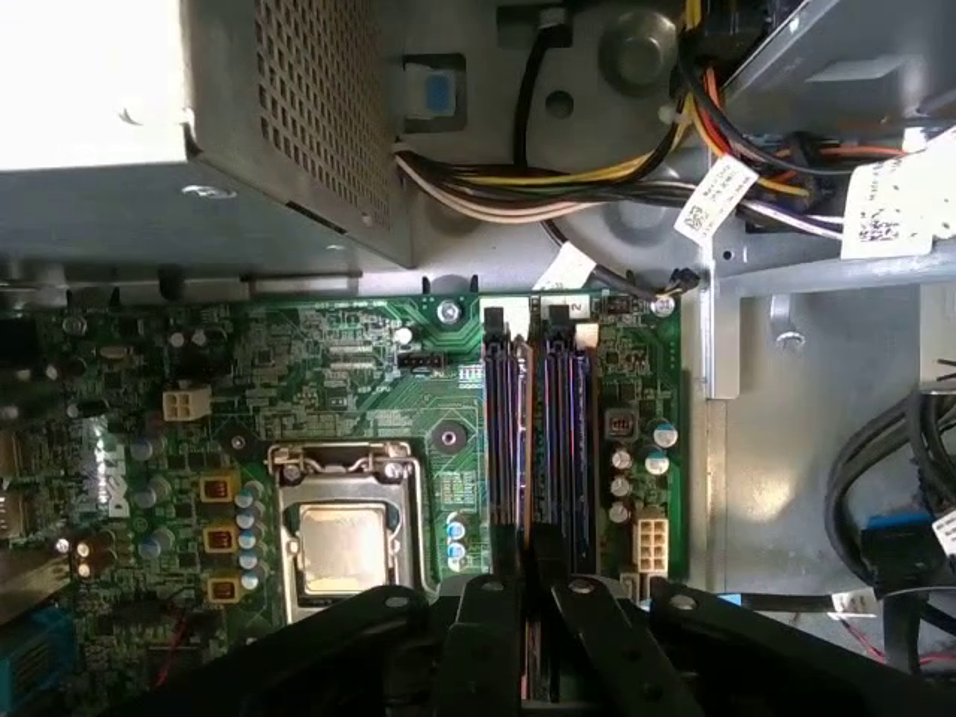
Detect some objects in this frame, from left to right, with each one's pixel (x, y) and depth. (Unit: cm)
green motherboard: [211, 480]; 20.2 cm
multicolored wire bundle: [516, 193]; 19.5 cm
black cable bundle: [919, 421]; 19.4 cm

